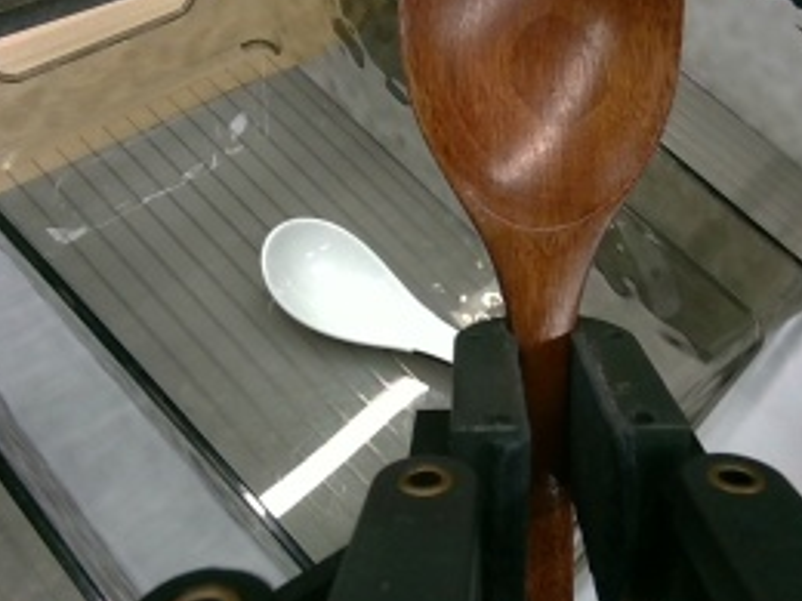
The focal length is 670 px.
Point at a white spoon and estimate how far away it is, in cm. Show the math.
Pixel: (337, 288)
Edge pixels: (339, 338), (378, 260)
Size in pixels = sqrt((378 - 339)^2 + (338 - 260)^2) = 87 px
Physical size: about 3.5 cm
Depth = focal length * physical size / size in pixels = 670 * 3.5 / 87 = 27.0 cm
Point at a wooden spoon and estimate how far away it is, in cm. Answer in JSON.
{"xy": [522, 100], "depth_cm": 8.3}
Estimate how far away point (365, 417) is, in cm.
24.9
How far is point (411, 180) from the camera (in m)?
0.305
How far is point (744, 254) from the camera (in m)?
0.247
